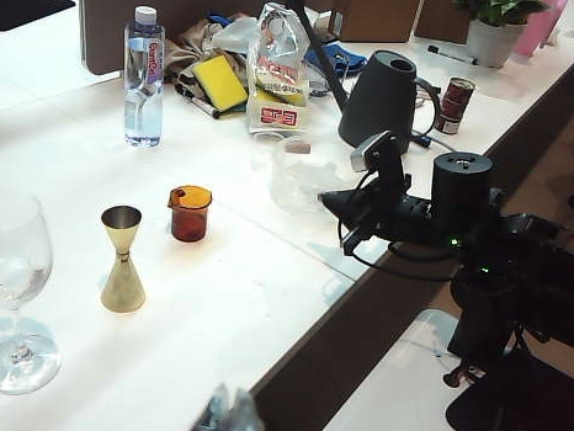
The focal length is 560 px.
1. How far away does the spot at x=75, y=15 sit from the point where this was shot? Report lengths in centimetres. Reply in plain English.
The spot at x=75, y=15 sits 144.6 centimetres from the camera.
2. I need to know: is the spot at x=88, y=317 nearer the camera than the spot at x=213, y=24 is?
yes
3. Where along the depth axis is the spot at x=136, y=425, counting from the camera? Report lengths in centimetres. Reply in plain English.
As far as I can tell, the spot at x=136, y=425 is 56.2 centimetres from the camera.
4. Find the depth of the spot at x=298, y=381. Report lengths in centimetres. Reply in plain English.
The spot at x=298, y=381 sits 141.0 centimetres from the camera.
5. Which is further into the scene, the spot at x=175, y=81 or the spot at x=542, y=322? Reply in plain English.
For the spot at x=175, y=81 versus the spot at x=542, y=322, the deeper object is the spot at x=175, y=81.
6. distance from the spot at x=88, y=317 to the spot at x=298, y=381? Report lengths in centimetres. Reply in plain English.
The actual distance between the spot at x=88, y=317 and the spot at x=298, y=381 is close to 84.7 centimetres.
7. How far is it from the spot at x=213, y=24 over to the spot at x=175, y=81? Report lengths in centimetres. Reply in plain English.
distance from the spot at x=213, y=24 to the spot at x=175, y=81 is roughly 15.0 centimetres
